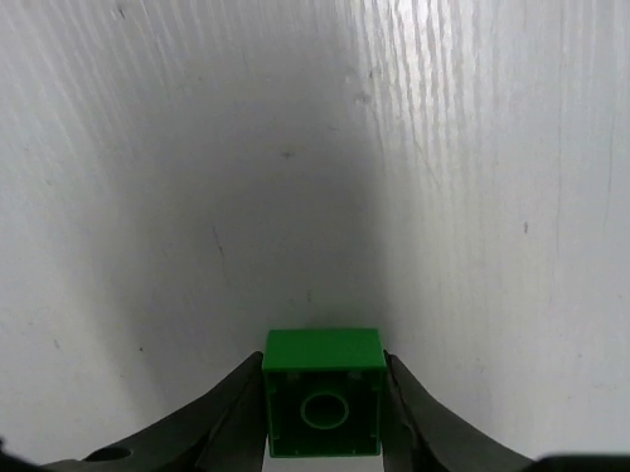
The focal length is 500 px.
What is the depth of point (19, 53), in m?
0.114
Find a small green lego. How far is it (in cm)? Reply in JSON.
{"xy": [325, 374], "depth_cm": 13.3}
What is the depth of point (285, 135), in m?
0.125
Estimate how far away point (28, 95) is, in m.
0.118
